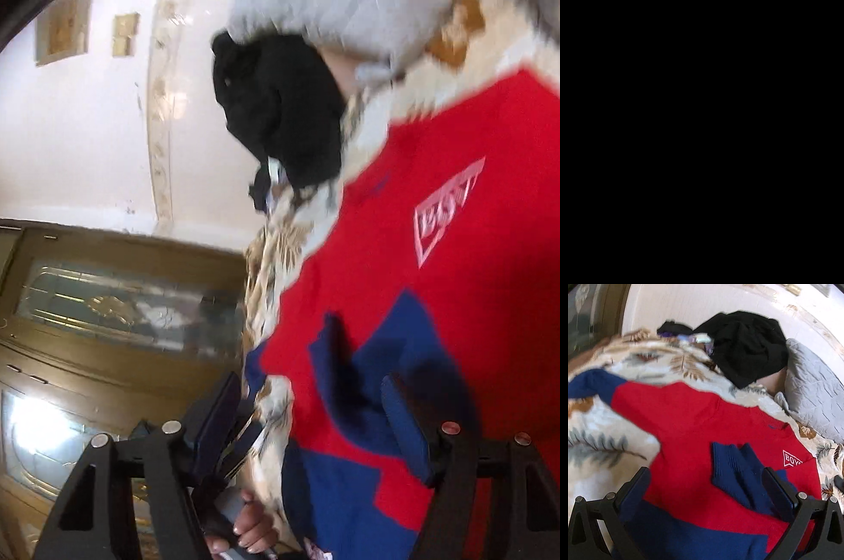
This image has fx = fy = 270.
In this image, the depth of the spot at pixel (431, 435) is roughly 6.1 cm.
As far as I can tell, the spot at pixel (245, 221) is 129.6 cm from the camera.
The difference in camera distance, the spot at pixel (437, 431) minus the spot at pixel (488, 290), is -5.5 cm.
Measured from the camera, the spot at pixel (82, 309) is 105.5 cm away.
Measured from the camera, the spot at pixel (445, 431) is 6.1 cm away.
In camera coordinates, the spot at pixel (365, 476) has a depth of 16.8 cm.
